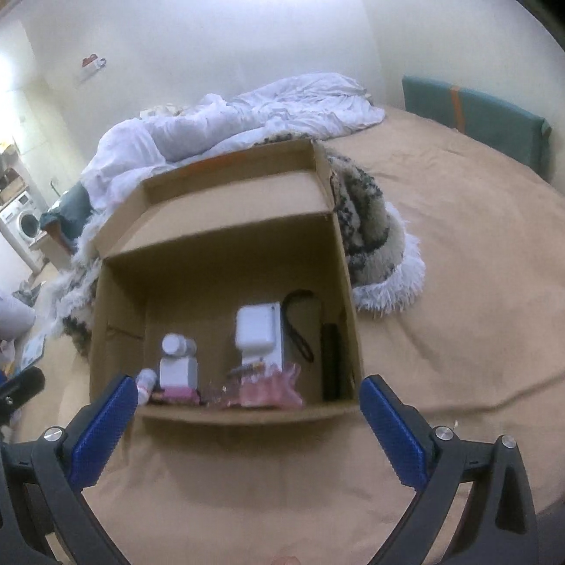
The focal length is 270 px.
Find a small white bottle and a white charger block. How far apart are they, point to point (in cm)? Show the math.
Small white bottle: at (176, 346), depth ≈ 29.4 cm
White charger block: at (178, 371), depth ≈ 30.4 cm
Offset across the image ≈ 3.3 cm
Depth offset = 30.4 − 29.4 = 1.0 cm
Total distance = √(offset across the image² + depth offset²) = √(3.3² + 1.0²) = 3.4 cm
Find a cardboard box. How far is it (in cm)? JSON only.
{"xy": [210, 238], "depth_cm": 26.8}
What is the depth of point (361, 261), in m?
0.33
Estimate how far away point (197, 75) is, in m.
1.12
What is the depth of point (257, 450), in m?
0.25
